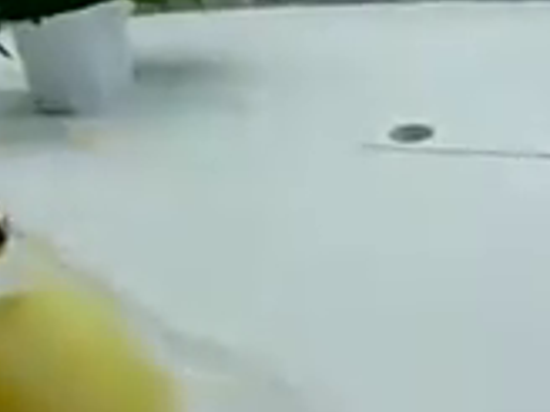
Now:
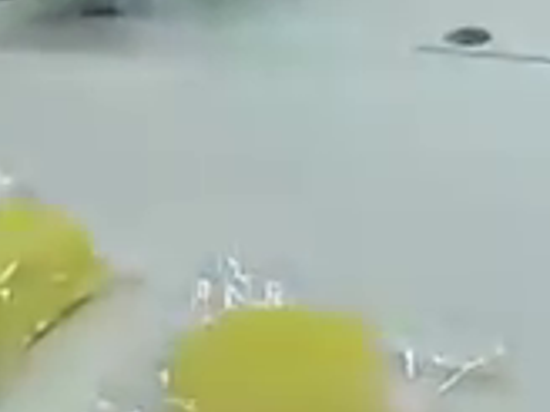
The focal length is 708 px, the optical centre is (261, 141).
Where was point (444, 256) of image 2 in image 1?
[395, 344]
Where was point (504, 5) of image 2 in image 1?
[448, 99]
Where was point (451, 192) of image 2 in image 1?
[399, 284]
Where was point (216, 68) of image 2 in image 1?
[170, 168]
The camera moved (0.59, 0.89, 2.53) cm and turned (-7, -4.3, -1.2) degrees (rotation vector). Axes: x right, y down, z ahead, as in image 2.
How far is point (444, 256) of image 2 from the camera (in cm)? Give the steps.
Same point in image 1: (395, 344)
Lens distortion: too large to triangulate
Depth ≈ 34.0 cm
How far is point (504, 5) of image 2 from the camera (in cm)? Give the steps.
Same point in image 1: (448, 99)
Lens distortion: too large to triangulate
Depth ≈ 65.1 cm
